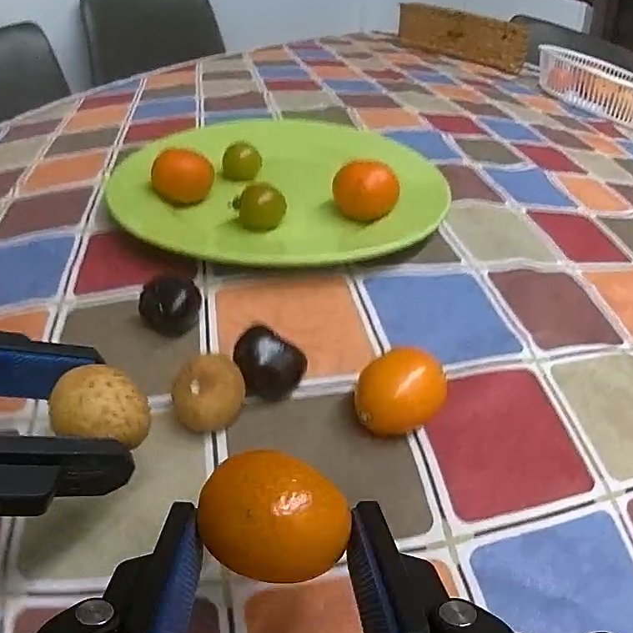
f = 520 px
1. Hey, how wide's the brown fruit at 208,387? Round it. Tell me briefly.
About 3 centimetres.
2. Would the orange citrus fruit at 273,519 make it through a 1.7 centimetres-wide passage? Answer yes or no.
no
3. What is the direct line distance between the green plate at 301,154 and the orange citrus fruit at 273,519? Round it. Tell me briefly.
Somewhere around 33 centimetres.
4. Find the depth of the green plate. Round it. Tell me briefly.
It's 36 centimetres away.
